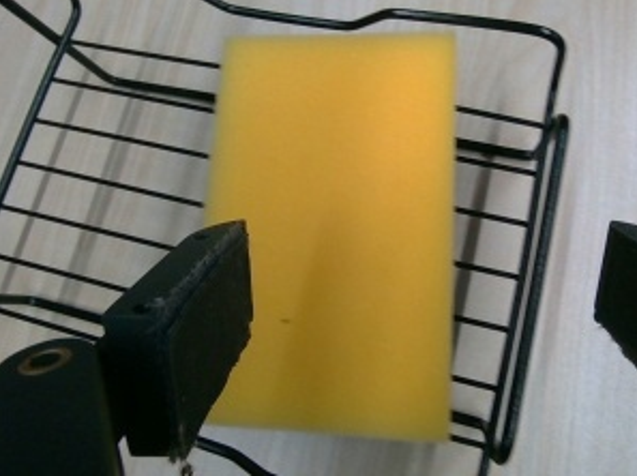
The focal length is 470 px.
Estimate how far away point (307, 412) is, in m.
0.116
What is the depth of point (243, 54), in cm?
13.6
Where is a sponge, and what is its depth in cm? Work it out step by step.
Position in the image: (344, 219)
Endpoints: (330, 37), (330, 429)
Span in pixels = 429 - 37 = 392 px
Actual span ≈ 10.6 cm
Depth = focal length * actual span / span in pixels = 470 * 10.6 / 392 = 12.7 cm
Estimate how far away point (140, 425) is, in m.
0.066
